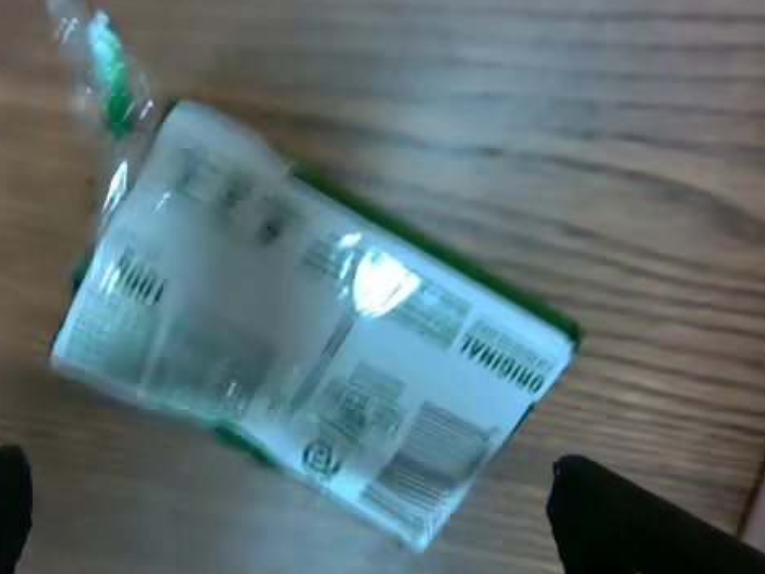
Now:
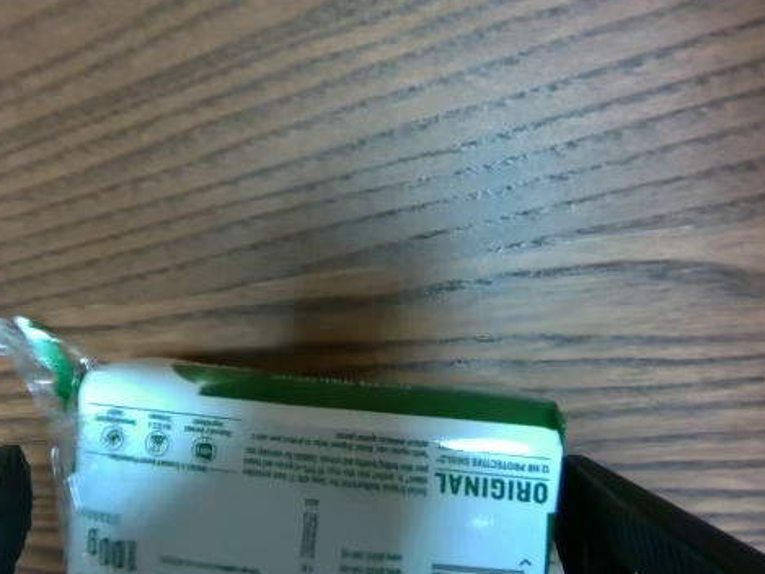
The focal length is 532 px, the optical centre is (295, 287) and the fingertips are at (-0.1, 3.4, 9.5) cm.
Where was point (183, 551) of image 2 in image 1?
[213, 306]
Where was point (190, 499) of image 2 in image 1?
[238, 266]
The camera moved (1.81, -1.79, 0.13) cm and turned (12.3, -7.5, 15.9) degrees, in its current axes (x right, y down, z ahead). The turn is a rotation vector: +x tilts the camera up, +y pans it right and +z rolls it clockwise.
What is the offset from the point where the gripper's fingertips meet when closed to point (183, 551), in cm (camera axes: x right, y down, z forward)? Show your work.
Same point in image 1: (213, 306)
Lens distortion: small
Without the rotation = (213, 306) rotated by (-12.3, 7.5, -15.9) degrees = (306, 434)
Disparity in x = 306 - 183 = 123 px
Pixels from centre = 306 - 295 = 11 px
Depth = (focal length * move right - pixels from centre * move ahead) / disparity = (532 * 1.81 - 11 * 0.13) / 123 = (962.92 - 1.43) / 123 = 961.49 / 123 = 7.8 cm
Right of the camera = (x - centre x) * depth / focal length = (183 - 295) * 7.8 / 532 = -1.6 cm
Down from the camera = (y - centre y) * depth / focal length = (551 - 287) * 7.8 / 532 = 3.9 cm
Offset = (right, down, depth) - fingertips = (-1.6, 3.9, 7.8) - (-0.1, 3.4, 9.5) = (-1.5, 0.5, -1.7) cm
If I closed now, would that point be between the fingertips? yes
